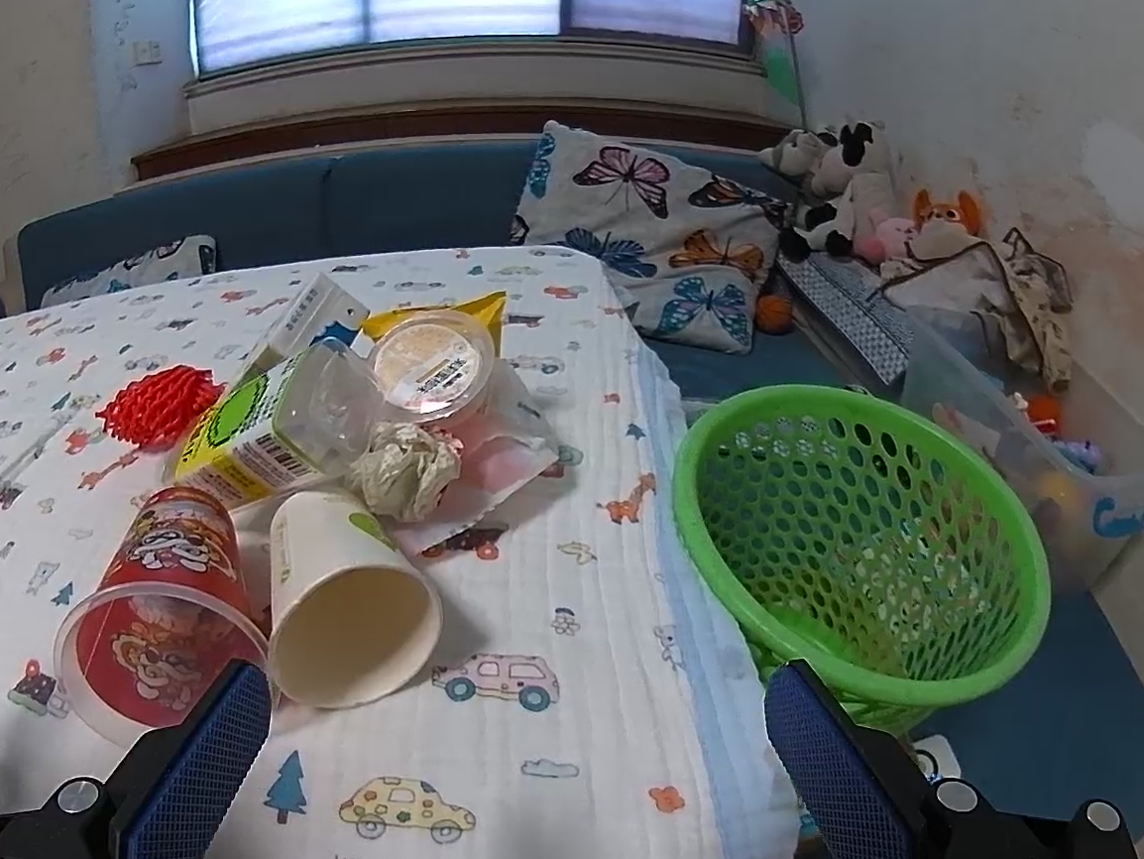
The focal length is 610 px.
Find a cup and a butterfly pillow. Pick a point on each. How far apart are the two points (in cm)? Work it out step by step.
Cup: pixel (356, 620), depth ≈ 25.3 cm
Butterfly pillow: pixel (687, 243), depth ≈ 121.3 cm
Offset across the image ≈ 73.4 cm
Depth offset = 121.3 − 25.3 = 96.0 cm
Distance = √(offset across the image² + depth offset²) = √(73.4² + 96.0²) = 120.8 cm
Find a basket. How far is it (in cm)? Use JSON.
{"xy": [862, 548], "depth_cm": 46.9}
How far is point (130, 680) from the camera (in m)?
0.21
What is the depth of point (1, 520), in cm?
33.3
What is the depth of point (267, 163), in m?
1.30
